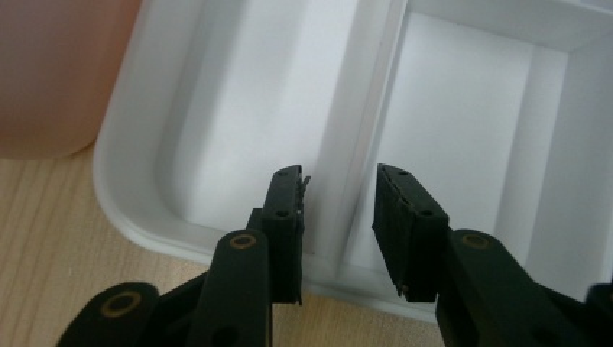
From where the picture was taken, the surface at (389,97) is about 12.4 centimeters away.
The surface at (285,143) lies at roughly 12.3 centimeters from the camera.
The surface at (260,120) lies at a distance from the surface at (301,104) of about 1.7 centimeters.
